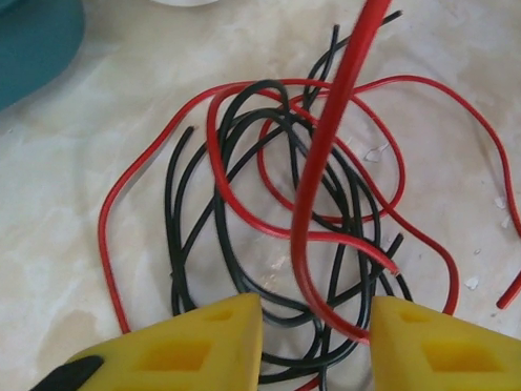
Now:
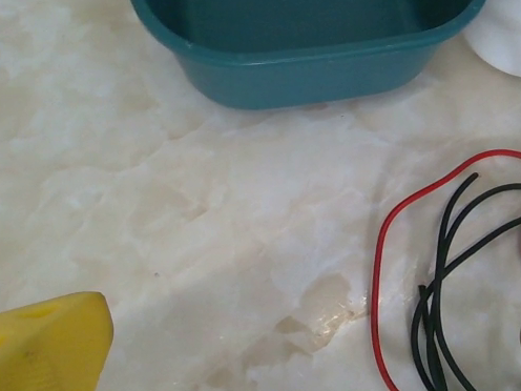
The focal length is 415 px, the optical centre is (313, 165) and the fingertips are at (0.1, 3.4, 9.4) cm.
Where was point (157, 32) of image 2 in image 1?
out of view
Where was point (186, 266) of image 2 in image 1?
out of view
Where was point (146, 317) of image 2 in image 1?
out of view
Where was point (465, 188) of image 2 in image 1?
[182, 148]
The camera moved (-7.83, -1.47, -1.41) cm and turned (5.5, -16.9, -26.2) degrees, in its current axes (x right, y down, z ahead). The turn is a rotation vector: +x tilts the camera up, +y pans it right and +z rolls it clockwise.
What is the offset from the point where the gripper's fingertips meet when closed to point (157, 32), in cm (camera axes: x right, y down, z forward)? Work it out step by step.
Match in image 1: out of view, so can't triangulate
Depth by eye ≈ 16.3 cm
Right of the camera = (x - centre x) * depth / focal length = (157 - 313) * 16.3 / 415 = -6.1 cm
Down from the camera = (y - centre y) * depth / focal length = (32 - 165) * 16.3 / 415 = -5.2 cm
Offset = (right, down, depth) - fingertips = (-6.1, -5.2, 16.3) - (0.1, 3.4, 9.4) = (-6.2, -8.6, 6.9) cm
Between the fingers? no
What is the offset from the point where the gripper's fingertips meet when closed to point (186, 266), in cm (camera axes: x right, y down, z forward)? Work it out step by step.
Match in image 1: out of view, so can't triangulate
Depth by eye ≈ 19.6 cm
Right of the camera = (x - centre x) * depth / focal length = (186 - 313) * 19.6 / 415 = -6.0 cm
Down from the camera = (y - centre y) * depth / focal length = (266 - 165) * 19.6 / 415 = 4.8 cm
Offset = (right, down, depth) - fingertips = (-6.0, 4.8, 19.6) - (0.1, 3.4, 9.4) = (-6.1, 1.4, 10.2) cm
Between the fingers? no
